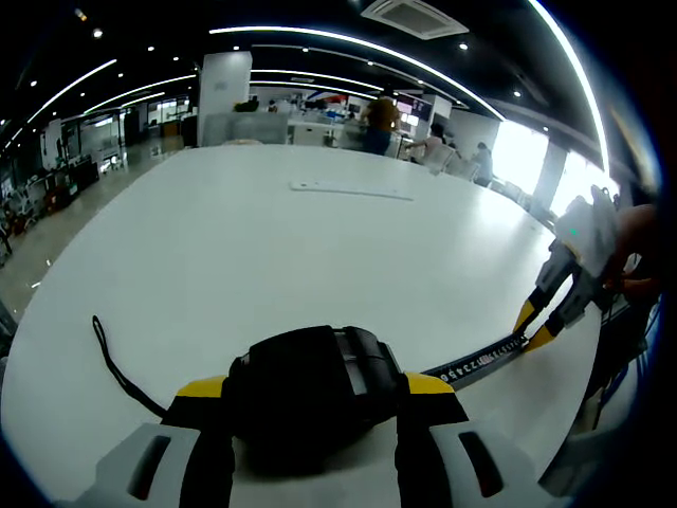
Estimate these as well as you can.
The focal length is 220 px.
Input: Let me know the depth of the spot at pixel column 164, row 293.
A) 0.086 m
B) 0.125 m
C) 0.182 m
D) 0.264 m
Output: C) 0.182 m
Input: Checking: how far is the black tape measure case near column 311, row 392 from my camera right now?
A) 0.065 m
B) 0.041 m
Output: A) 0.065 m
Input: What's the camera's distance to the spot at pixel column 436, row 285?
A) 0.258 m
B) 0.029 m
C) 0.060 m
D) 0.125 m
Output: A) 0.258 m
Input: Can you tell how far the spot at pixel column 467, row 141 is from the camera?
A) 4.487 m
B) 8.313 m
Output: A) 4.487 m
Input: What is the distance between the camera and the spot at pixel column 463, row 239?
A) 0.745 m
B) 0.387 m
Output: B) 0.387 m
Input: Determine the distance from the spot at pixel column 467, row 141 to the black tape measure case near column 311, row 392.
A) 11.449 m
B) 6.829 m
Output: B) 6.829 m
